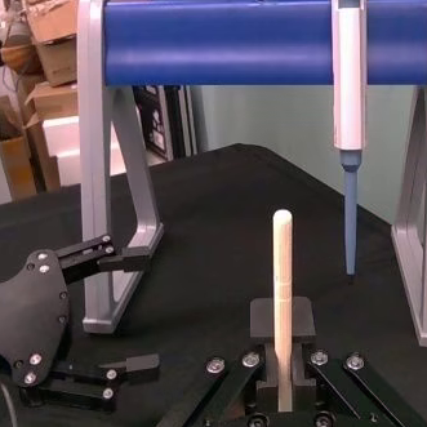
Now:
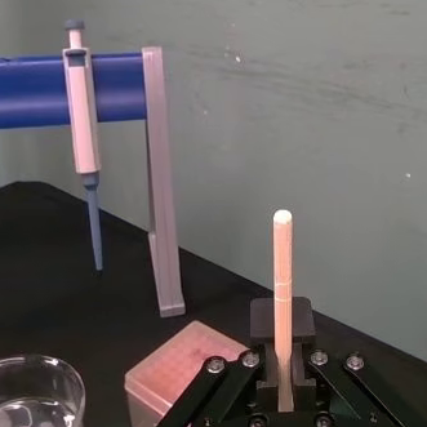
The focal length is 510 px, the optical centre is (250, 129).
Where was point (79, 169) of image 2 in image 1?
[340, 144]
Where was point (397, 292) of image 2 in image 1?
out of view
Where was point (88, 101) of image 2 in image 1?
[360, 55]
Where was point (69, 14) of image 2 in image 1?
out of view
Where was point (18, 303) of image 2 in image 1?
[244, 288]
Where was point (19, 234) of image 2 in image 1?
[243, 203]
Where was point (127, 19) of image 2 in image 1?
out of view
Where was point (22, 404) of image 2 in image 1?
out of view
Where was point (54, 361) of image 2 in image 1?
out of view
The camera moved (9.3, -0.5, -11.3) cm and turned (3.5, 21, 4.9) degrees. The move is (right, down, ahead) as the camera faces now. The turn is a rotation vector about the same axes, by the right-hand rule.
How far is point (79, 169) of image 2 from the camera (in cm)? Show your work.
In image 1: (340, 144)
Lens distortion: small
Without the rotation = (340, 144) rotated by (-3.5, -21, -4.9) degrees = (153, 176)
Shift in x = 153 - 79 = 74 px
Pixels from centre = 153 - 250 = -97 px
Depth = (focal length × move right - pixels from centre × move ahead) / shift = (510 × 9.3 - (-97) × (-11.3)) / 74 = (4743 - 1096.1) / 74 = 3646.9 / 74 = 49.3 cm
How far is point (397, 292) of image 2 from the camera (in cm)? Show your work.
In image 1: out of view, so can't triangulate
Depth by eye ≈ 80.0 cm
